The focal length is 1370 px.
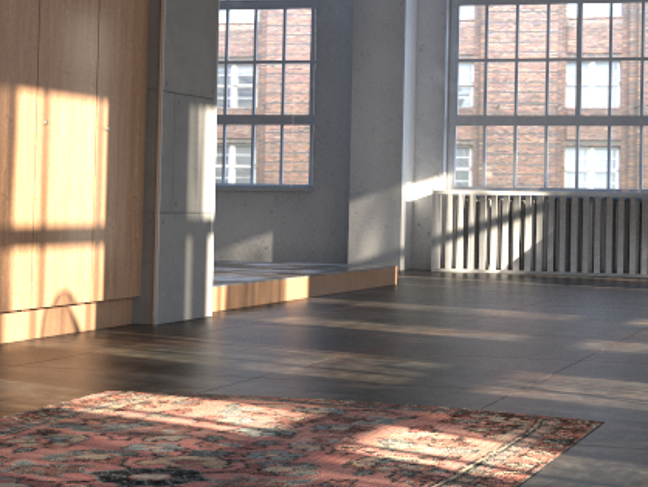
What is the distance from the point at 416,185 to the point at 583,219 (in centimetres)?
201

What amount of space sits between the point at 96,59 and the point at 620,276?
7.54 metres

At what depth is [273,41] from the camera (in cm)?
1560

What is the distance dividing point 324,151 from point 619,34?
3.54m

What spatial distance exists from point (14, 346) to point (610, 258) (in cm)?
814

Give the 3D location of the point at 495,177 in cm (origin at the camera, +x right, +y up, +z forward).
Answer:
(182, 70, 1462)

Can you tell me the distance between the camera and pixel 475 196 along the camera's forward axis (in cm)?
1447

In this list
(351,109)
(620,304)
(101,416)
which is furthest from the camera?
(351,109)

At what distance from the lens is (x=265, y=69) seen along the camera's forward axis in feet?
51.3

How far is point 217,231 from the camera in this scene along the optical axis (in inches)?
628

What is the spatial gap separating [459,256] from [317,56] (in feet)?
9.35

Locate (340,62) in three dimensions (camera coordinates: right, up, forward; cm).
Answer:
(18, 200, 1532)

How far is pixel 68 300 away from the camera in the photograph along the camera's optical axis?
24.7 ft

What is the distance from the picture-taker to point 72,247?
754cm

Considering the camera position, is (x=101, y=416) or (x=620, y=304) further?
(x=620, y=304)

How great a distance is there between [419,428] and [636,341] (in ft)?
10.3

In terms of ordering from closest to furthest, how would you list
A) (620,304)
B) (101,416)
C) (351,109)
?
(101,416) < (620,304) < (351,109)

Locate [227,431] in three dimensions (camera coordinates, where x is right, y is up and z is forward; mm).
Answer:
(-281, -564, 4286)

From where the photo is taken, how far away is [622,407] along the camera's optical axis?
4870 mm

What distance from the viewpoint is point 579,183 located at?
562 inches

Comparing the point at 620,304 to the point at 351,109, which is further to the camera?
the point at 351,109

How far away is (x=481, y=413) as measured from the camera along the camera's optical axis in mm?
4642
